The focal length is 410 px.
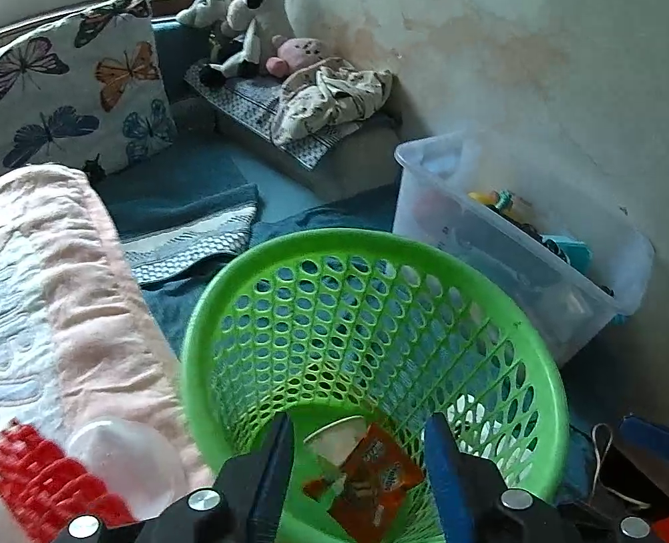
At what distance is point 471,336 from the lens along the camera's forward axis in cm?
35.5

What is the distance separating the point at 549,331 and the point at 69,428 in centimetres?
60.7

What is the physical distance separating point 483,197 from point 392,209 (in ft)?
0.90

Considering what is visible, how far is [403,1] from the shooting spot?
0.84 m

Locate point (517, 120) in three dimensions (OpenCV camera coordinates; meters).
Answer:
(0.375, -0.327, 0.762)

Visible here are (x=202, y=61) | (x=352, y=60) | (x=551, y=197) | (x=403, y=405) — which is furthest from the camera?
(x=202, y=61)

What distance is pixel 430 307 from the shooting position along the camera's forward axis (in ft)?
1.23

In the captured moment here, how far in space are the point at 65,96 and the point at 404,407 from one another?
104.5cm

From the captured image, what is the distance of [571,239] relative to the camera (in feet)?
2.29

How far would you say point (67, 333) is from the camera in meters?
0.24

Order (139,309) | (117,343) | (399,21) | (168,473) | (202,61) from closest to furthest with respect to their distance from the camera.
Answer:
(168,473) → (117,343) → (139,309) → (399,21) → (202,61)

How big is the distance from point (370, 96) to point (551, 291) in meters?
0.62

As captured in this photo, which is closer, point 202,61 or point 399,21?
point 399,21

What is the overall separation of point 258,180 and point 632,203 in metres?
0.85

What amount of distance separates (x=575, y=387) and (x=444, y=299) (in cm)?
49.0

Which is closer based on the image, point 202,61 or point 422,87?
point 422,87

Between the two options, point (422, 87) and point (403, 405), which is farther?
point (422, 87)

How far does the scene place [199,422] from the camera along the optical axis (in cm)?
19.8

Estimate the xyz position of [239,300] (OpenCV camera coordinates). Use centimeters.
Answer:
(-7.1, 2.1, 30.0)

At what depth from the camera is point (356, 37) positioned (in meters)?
0.98

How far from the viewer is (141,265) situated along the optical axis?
2.386ft

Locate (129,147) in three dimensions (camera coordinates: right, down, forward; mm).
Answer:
(-561, -352, 995)

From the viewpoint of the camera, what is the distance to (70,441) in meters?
0.19
